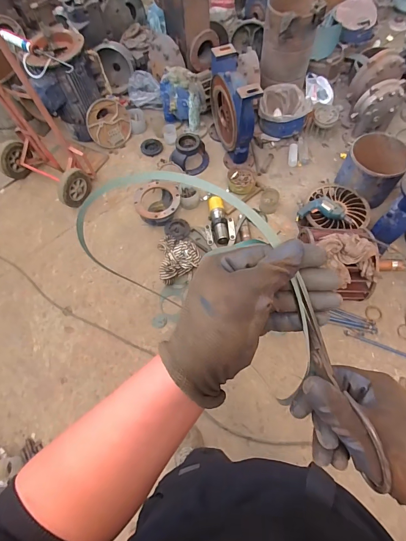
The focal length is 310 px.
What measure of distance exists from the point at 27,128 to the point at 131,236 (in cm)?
78.2

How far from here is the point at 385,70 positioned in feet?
5.693

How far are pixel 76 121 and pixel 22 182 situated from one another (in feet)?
1.693

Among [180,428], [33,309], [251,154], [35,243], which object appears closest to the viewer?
[180,428]

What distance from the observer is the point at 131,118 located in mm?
2088

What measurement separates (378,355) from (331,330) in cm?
21.9

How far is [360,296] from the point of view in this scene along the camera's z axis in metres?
1.391

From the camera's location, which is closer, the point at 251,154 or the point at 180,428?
the point at 180,428

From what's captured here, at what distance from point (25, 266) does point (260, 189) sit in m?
1.366

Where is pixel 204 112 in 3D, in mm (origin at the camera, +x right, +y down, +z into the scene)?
(13, -1046, 2069)

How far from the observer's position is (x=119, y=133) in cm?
205.8

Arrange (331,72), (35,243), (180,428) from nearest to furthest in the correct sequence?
(180,428) < (35,243) < (331,72)

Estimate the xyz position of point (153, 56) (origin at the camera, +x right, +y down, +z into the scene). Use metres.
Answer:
(-0.321, -1.396, 2.041)

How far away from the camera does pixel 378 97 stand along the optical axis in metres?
1.731

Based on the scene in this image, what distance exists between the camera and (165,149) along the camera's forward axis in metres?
2.028

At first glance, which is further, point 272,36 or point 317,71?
point 317,71

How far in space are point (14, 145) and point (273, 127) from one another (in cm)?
159.4

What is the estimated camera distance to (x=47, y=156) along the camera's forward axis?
1959 millimetres

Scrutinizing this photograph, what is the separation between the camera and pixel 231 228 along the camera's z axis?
5.453ft

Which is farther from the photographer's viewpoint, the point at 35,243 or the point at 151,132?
the point at 151,132

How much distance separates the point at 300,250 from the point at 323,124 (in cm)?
195.2

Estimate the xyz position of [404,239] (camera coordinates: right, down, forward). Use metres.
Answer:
(1.055, -0.163, 1.640)

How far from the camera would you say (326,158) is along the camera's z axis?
1.920 m
